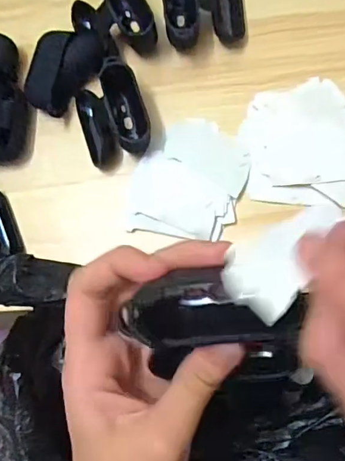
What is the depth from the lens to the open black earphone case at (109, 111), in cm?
36.1
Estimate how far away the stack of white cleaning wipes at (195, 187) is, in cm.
36.4
